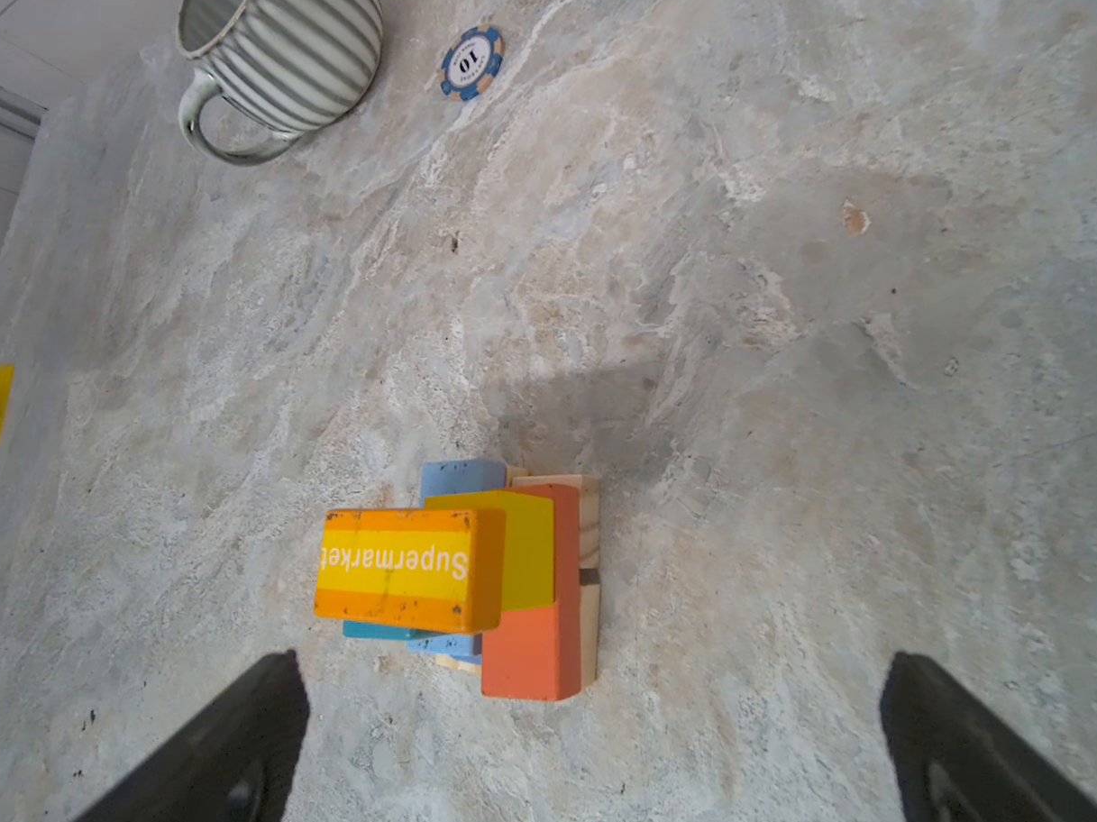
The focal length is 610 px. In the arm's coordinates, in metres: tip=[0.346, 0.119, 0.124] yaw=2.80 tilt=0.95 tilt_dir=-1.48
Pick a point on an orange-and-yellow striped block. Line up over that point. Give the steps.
Orange-and-yellow striped block: pixel (410, 572)
Where the gripper would land: (765, 641)
Gap right in the picture ≈ -0.073 m
Gap up in the picture ≈ 0.018 m
Picture right, in the arm's axes = (cos(yaw), sin(yaw)) = (cos(2.80), sin(2.80)) = (-0.942, 0.335)
Picture up, in the arm's axes = (-sin(yaw), cos(yaw)) = (-0.335, -0.942)
Move = gap right × picture right + gap up × picture up = -0.073 × (-0.942, 0.335) + 0.018 × (-0.335, -0.942) = (0.063, -0.041) m
Goal = tip + move = (0.346, 0.119) + (0.063, -0.041) = (0.409, 0.078) m
Length of the move = √(0.063² + (-0.041)²) = 0.075 m
Lined up already (within 0.02 m)? 0.075 ≥ 0.02, so no
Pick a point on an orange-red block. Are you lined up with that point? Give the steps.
Orange-red block: pixel (533, 652)
Where the gripper would land: (765, 641)
Gap right in the picture ≈ -0.064 m
Gap up in the picture ≈ -0.003 m
Picture right, in the arm's axes = (cos(yaw), sin(yaw)) = (cos(2.80), sin(2.80)) = (-0.942, 0.335)
Picture up, in the arm's axes = (-sin(yaw), cos(yaw)) = (-0.335, -0.942)
Move = gap right × picture right + gap up × picture up = -0.064 × (-0.942, 0.335) + (-0.003) × (-0.335, -0.942) = (0.061, -0.019) m
Goal = tip + move = (0.346, 0.119) + (0.061, -0.019) = (0.407, 0.100) m
Length of the move = √(0.061² + (-0.019)²) = 0.064 m
Lined up (within 0.02 m)? 0.064 ≥ 0.02, so no
